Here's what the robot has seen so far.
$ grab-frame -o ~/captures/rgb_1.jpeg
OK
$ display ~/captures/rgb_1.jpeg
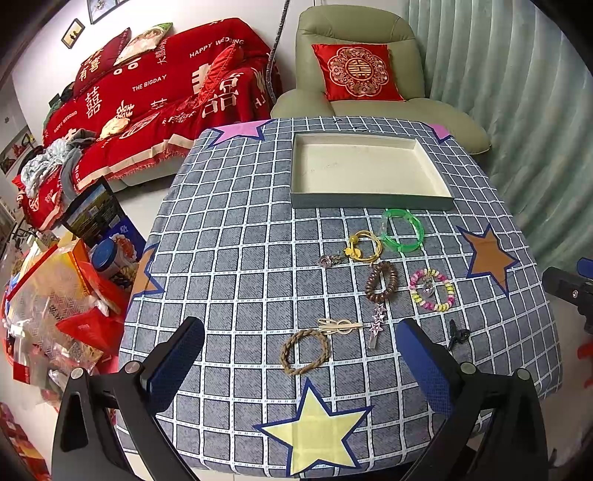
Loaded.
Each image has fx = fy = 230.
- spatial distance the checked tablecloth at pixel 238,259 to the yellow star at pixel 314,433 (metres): 0.25
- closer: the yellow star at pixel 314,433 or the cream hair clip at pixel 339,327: yellow star
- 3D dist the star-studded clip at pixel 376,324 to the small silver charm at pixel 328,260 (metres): 0.11
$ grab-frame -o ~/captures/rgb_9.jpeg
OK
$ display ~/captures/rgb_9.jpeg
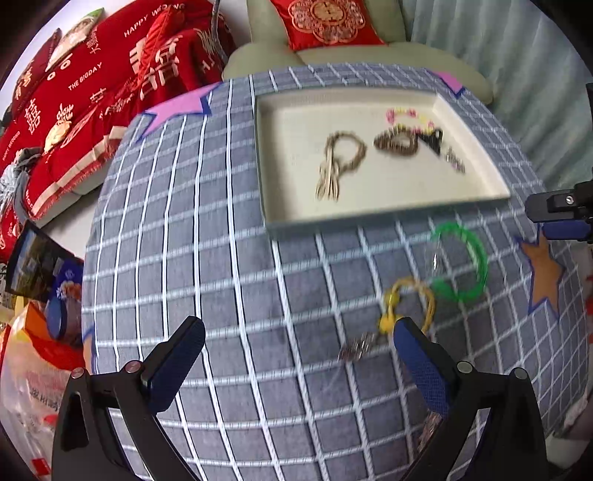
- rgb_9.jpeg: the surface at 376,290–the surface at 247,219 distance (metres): 0.14
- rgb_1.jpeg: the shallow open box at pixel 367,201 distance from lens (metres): 0.35
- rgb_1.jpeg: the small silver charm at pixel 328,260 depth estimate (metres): 0.31
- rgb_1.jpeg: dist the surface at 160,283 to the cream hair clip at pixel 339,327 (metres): 0.27
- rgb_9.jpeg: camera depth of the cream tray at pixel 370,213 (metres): 0.17
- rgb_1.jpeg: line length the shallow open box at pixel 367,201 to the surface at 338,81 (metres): 0.91
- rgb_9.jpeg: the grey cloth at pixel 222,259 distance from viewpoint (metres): 0.20
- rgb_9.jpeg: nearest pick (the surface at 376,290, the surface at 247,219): surface at 376,290
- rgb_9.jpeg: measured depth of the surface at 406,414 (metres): 0.14
